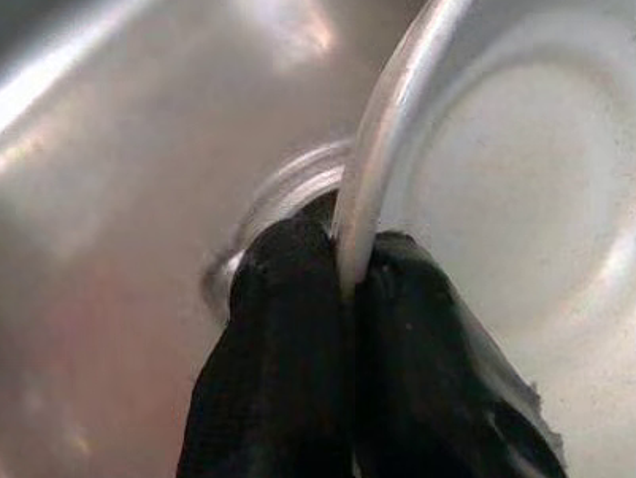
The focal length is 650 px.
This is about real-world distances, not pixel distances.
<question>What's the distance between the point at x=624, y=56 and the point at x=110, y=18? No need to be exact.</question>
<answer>Around 234 mm.</answer>
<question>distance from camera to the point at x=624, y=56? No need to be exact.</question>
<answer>Around 128 mm.</answer>
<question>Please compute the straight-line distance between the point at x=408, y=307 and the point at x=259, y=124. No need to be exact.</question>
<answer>Around 201 mm.</answer>
